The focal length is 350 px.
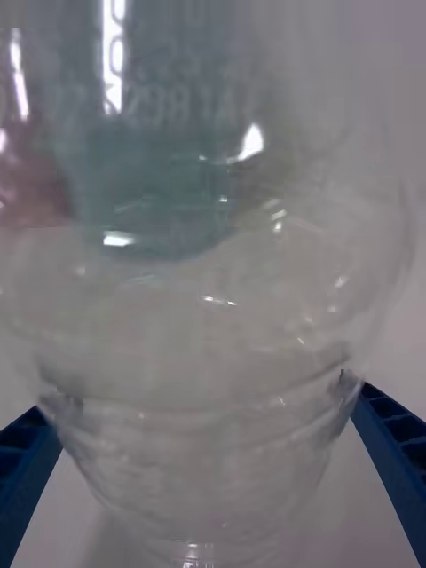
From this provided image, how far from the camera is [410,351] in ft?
0.717

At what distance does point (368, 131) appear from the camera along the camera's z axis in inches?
13.18
